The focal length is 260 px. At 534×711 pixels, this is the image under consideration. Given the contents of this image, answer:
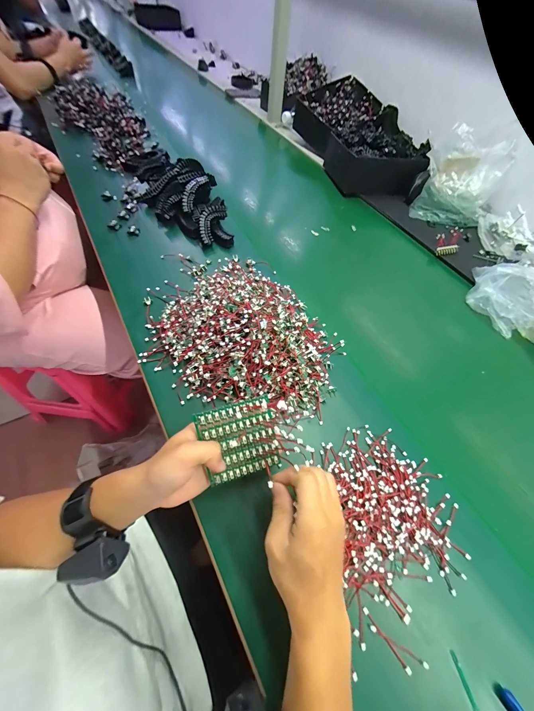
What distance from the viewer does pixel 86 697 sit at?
247mm

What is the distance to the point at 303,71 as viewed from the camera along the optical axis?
3.255 ft

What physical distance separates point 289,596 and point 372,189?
867mm

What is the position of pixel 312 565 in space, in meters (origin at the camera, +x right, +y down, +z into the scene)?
(0.037, 0.172, 0.215)

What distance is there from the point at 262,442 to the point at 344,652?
0.587 ft

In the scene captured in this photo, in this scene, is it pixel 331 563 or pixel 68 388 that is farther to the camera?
pixel 68 388

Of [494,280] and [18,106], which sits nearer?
[494,280]

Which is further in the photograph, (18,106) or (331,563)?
(18,106)

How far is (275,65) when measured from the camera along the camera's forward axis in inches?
35.31

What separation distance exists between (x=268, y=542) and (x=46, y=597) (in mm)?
289

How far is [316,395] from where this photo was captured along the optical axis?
39.2 cm

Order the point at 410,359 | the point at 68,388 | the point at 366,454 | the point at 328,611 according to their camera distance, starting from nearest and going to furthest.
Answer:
1. the point at 328,611
2. the point at 366,454
3. the point at 410,359
4. the point at 68,388

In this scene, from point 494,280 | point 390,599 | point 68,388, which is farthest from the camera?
point 68,388

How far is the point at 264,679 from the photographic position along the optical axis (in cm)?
22.7

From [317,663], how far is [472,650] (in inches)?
7.57

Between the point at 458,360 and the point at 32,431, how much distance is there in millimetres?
1438

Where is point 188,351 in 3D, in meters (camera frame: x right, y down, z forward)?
(-0.120, -0.006, 0.400)

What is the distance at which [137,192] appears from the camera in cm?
61.1

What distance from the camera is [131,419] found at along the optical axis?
1125 mm

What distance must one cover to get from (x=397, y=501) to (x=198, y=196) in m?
0.654

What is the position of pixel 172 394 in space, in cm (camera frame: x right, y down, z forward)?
(-13.8, 5.7, 38.3)

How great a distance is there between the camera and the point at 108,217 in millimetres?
580

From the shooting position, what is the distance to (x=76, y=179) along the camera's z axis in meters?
0.673
